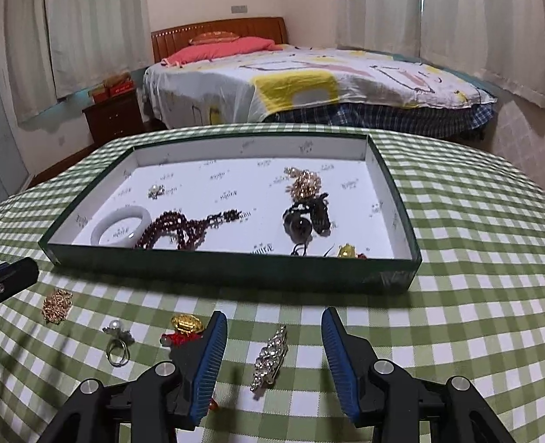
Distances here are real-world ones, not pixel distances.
For the log: distance between the spot at pixel (334,343) and the spot at pixel (235,240)?
141 millimetres
Between the spot at pixel (481,333) and the spot at pixel (285,298), how far is it?
145 millimetres
From where the camera is, is the spot at pixel (334,343) the more distant one compared to the spot at pixel (481,333)? Return a boolean.
False
The spot at pixel (163,328) — depth?
157 millimetres
Is the spot at pixel (285,298) nearer to the camera than the spot at pixel (212,48), or the other way round?
The spot at pixel (285,298)
Which is closer to where the photo was taken from, the spot at pixel (166,319) or the spot at pixel (235,240)?
The spot at pixel (166,319)
